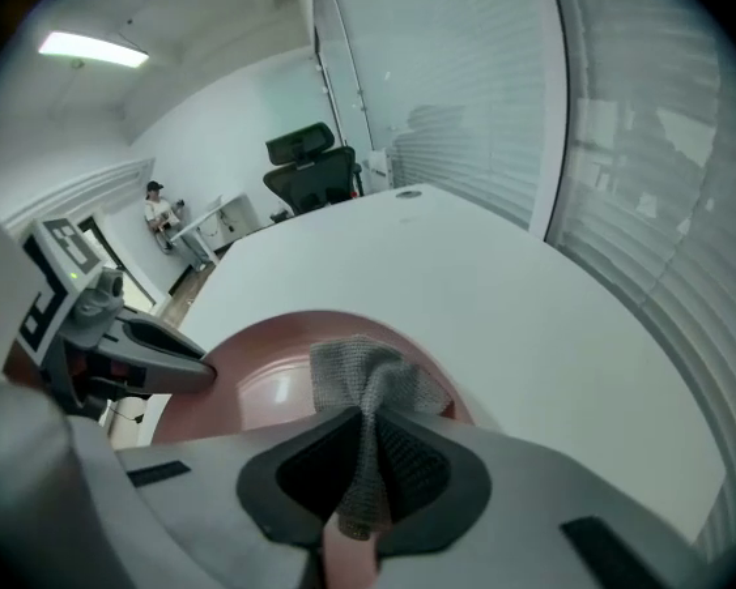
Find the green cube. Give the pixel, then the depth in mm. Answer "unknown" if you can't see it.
unknown

depth check: the spot at [318, 243] vs the cloth, which is farther
Answer "unknown" if you can't see it.
The spot at [318, 243].

Who is nearer to the camera, the spot at [314, 333] or the spot at [285, 201]?
The spot at [314, 333].

